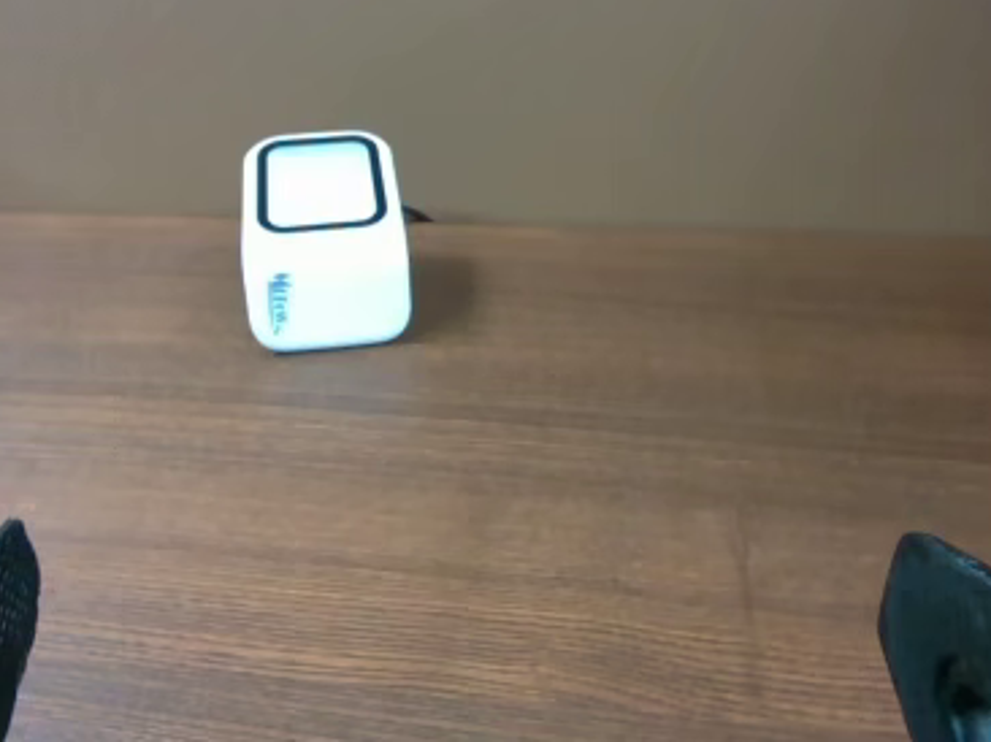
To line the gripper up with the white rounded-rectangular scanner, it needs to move three inches left.
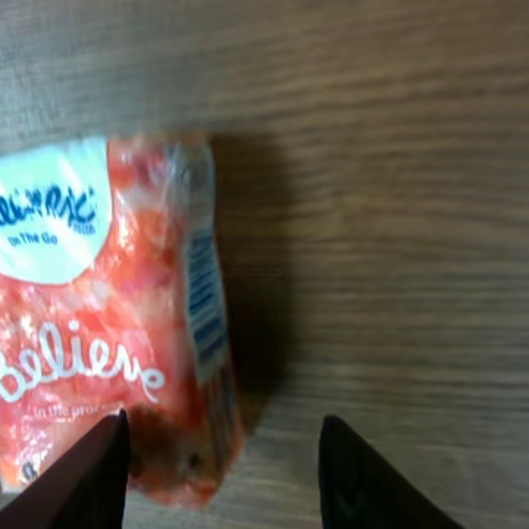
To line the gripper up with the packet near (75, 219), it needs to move one inch left.
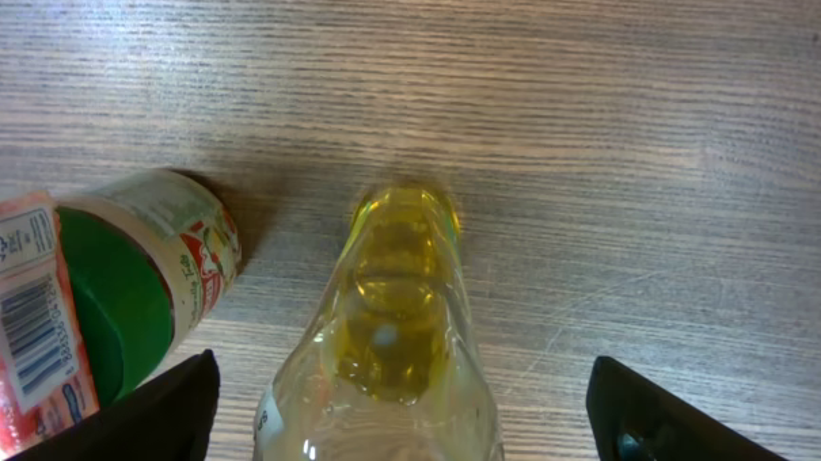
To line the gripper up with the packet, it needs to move three inches left.
